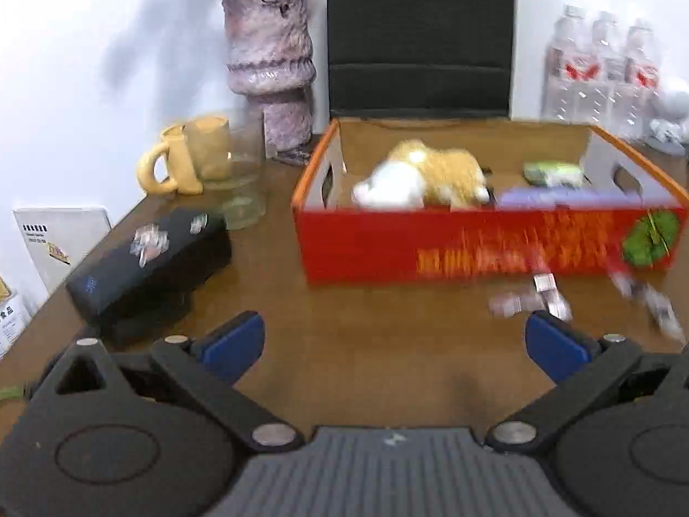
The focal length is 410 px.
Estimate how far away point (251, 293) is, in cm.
31.4
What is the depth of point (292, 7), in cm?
50.9
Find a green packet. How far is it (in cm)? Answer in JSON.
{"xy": [537, 172], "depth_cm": 46.1}
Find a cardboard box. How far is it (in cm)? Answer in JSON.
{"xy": [348, 244], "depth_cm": 29.9}
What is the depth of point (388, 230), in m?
0.292
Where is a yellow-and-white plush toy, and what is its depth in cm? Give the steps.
Pixel: (415, 175)
Edges: (371, 174), (482, 173)
Size in the image = √((482 - 371)² + (174 - 173)²) = 111 px
True size ≈ 11.4 cm
Depth = focal length × true size / size in the image = 410 × 11.4 / 111 = 42.1 cm
